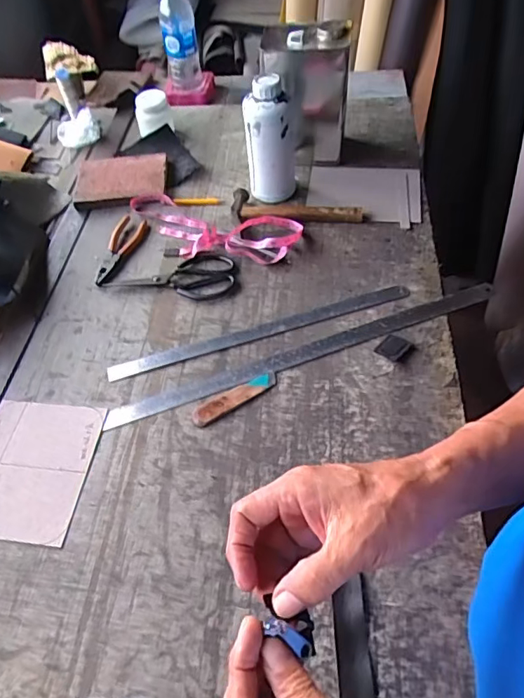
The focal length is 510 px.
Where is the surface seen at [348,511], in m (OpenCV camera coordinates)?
(0.049, 0.092, 0.296)

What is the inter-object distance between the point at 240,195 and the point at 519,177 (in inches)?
43.77

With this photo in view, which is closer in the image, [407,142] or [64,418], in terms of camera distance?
[64,418]

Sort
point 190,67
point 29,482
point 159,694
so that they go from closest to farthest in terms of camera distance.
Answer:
point 159,694
point 29,482
point 190,67

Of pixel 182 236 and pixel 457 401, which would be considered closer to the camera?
pixel 457 401

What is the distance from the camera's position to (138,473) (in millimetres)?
664

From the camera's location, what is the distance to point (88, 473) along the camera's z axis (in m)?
0.670

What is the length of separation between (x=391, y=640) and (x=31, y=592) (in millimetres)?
400

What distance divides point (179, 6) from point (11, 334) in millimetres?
878

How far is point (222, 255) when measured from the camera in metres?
0.902

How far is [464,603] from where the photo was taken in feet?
1.830

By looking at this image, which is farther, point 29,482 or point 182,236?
point 182,236

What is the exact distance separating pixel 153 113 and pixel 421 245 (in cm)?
66.9

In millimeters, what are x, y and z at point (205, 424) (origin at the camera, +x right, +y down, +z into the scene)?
(-78, 104, 703)

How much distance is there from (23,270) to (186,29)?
733 mm

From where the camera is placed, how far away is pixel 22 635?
1.828 feet

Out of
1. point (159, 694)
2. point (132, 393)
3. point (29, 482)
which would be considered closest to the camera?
point (159, 694)

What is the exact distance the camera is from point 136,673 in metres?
0.530

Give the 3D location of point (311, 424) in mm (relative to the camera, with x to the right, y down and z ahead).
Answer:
(67, 101, 694)

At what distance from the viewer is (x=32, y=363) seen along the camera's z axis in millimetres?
794

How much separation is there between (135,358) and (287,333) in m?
0.240

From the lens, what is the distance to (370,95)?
4.095ft

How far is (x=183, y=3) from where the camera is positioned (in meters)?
1.148
